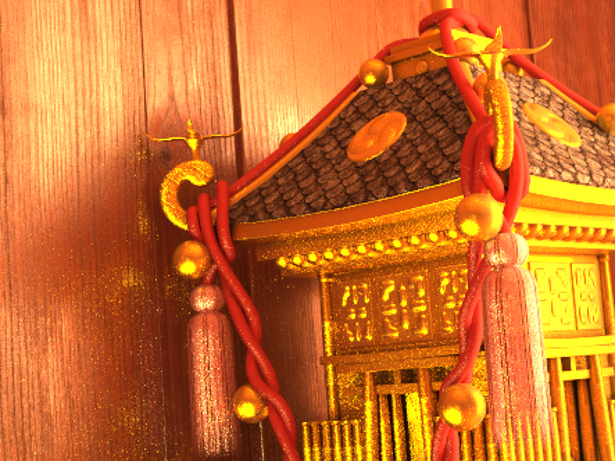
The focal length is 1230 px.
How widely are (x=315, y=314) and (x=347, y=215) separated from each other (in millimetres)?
424

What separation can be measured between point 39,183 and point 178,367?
1.05 ft

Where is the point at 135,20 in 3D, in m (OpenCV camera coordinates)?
(-0.24, -0.30, 1.73)

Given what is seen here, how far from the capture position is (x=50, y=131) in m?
1.61

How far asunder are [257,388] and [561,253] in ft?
1.43

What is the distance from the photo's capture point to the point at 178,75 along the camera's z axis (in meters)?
1.77

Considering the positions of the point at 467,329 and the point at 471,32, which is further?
the point at 471,32

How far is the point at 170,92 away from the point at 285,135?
180mm

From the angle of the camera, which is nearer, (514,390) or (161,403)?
(514,390)

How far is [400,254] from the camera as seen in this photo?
60.4 inches

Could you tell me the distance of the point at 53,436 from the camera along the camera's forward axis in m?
1.55

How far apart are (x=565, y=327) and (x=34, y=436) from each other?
691mm

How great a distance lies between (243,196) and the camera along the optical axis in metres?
1.69

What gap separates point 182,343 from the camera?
171 centimetres

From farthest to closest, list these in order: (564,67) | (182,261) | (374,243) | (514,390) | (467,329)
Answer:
(564,67) → (182,261) → (374,243) → (467,329) → (514,390)

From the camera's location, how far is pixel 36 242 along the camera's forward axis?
5.14ft

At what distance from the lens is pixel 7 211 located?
1543 mm

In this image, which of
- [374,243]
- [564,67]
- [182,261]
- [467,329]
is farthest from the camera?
[564,67]

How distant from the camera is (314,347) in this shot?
1884 mm

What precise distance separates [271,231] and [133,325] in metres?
0.23

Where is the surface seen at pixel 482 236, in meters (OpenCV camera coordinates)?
(0.19, 0.01, 1.31)

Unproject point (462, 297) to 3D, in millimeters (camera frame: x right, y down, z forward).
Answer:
(192, 83, 1512)

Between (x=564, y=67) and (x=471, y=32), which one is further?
(x=564, y=67)
